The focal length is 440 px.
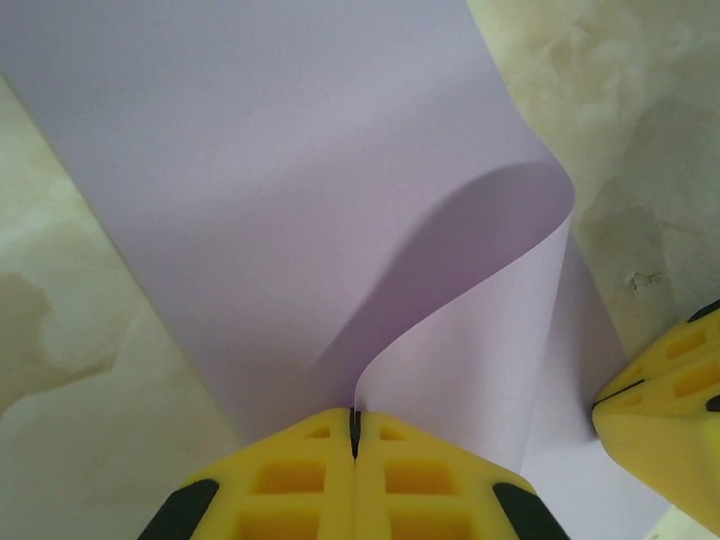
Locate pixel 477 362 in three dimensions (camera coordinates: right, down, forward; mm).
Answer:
(30, 21, 106)

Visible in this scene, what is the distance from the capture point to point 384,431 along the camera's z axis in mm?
82

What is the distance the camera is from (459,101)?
4.28 inches

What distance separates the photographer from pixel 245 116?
0.09 m

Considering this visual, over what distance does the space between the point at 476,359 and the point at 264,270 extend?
0.05m

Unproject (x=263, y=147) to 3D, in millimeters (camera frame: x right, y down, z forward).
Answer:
(-19, -27, 94)

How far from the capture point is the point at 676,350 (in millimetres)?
115

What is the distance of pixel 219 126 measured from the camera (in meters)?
0.09

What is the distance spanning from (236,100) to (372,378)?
6.7 cm

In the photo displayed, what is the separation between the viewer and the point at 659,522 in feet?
0.43

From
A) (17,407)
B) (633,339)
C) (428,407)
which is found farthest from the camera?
(633,339)

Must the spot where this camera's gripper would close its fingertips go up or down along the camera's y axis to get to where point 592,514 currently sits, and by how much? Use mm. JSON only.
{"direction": "down", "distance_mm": 33}

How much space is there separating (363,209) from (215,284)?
3.7 centimetres

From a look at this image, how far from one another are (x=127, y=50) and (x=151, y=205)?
31 mm

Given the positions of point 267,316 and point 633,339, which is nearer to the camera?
point 267,316

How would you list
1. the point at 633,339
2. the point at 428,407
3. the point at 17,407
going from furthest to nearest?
the point at 633,339, the point at 428,407, the point at 17,407

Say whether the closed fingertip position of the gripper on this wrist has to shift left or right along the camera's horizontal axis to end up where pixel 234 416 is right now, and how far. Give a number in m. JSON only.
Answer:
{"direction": "left", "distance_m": 0.026}

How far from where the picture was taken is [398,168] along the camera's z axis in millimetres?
104

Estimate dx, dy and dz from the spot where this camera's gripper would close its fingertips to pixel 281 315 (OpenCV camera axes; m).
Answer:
(-0.016, -0.025, 0.002)

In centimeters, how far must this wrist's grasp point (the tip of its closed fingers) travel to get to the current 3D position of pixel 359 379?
1.2

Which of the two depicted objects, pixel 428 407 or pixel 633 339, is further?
pixel 633 339

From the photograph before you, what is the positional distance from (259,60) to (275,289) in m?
0.05

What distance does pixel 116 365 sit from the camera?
0.09 m

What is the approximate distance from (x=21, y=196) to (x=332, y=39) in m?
0.07

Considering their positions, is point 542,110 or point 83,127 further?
point 542,110

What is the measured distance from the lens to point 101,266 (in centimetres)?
8.5

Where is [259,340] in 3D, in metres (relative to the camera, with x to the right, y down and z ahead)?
(-0.020, 0.014, 0.094)
